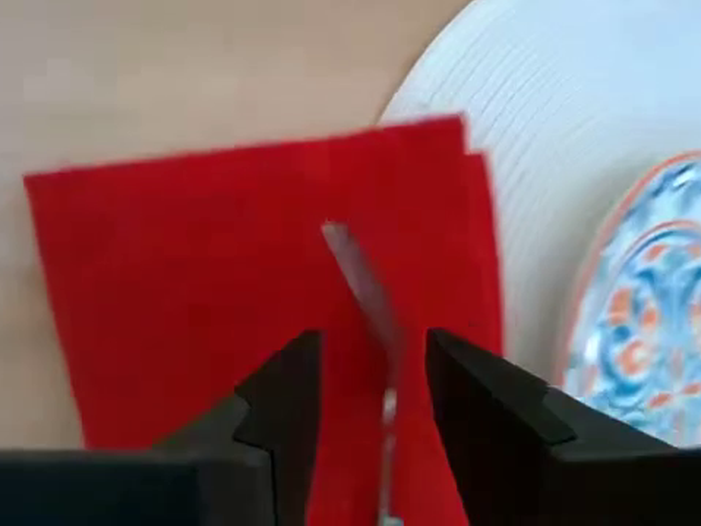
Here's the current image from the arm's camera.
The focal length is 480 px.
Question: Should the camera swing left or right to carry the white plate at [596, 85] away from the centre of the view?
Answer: left

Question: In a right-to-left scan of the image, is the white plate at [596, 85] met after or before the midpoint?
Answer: before

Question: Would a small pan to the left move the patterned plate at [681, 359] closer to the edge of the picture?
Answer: yes

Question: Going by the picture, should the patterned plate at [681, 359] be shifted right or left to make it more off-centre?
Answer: right

